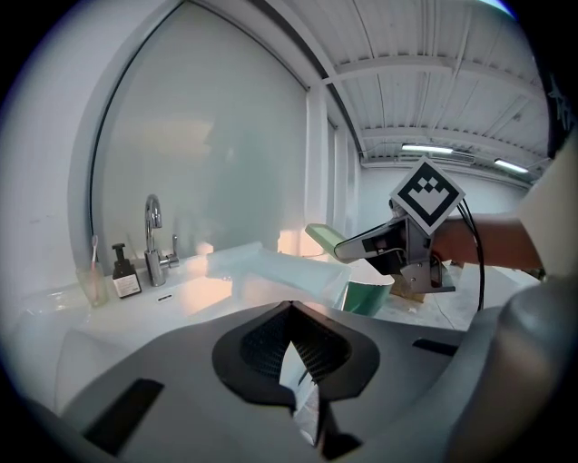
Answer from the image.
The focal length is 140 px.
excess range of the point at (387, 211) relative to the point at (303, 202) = 7.2 feet
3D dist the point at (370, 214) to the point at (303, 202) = 11.2 feet
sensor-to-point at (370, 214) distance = 12.6 feet
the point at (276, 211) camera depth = 3.5 feet
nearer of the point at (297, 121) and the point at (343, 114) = the point at (297, 121)
